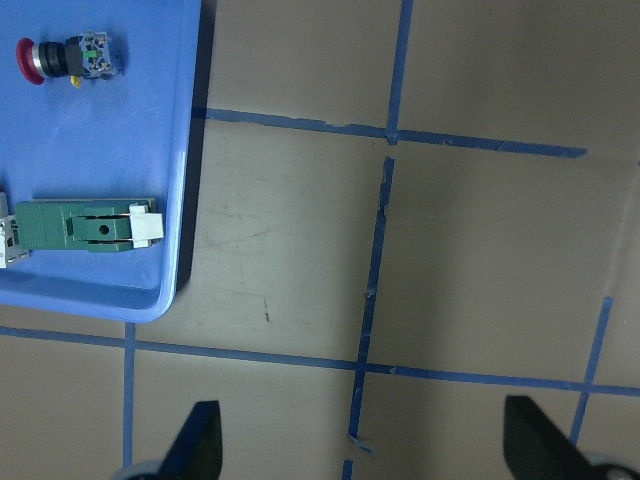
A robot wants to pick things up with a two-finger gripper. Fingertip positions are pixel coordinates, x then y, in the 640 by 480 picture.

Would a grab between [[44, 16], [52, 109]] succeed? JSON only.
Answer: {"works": true}

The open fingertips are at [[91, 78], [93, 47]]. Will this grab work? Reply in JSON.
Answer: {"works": false, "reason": "too_narrow"}

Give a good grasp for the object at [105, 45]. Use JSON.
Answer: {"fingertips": [[73, 28], [84, 100]]}

